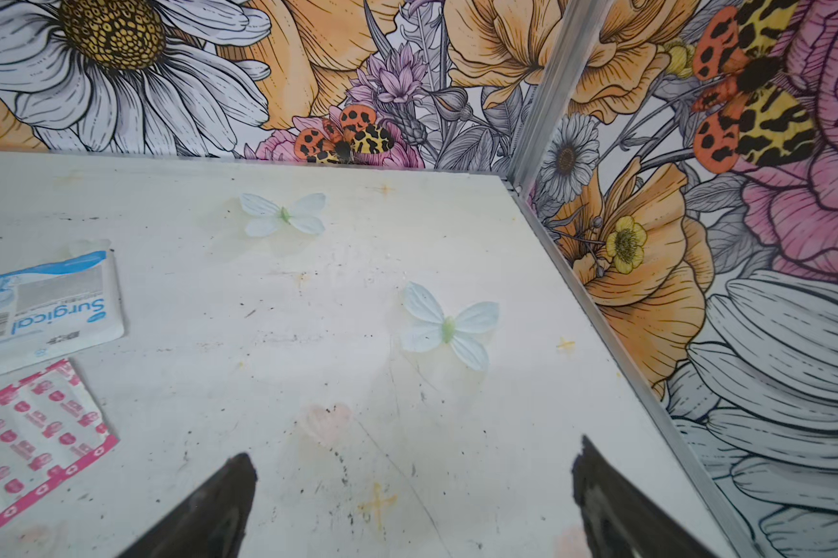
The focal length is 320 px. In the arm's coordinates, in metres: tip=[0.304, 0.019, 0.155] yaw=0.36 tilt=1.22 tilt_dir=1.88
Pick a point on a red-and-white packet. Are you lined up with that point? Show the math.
Red-and-white packet: pixel (35, 432)
Where the gripper would land, going straight down: (377, 542)
Gap right in the image ≈ -0.230 m
Gap up in the image ≈ 0.053 m
Image right, in the arm's axes = (cos(yaw), sin(yaw)) = (cos(0.36), sin(0.36)) = (0.936, 0.352)
Image up, in the arm's axes = (-sin(yaw), cos(yaw)) = (-0.352, 0.936)
Move = gap right · image right + gap up · image up = -0.230 · (0.936, 0.352) + 0.053 · (-0.352, 0.936) = (-0.234, -0.031) m
Goal = tip + move = (0.304, 0.019) + (-0.234, -0.031) = (0.070, -0.012) m
Length of the move = √((-0.234)² + (-0.031)²) = 0.236 m
Lined up (within 0.02 m)? 0.236 ≥ 0.02, so no
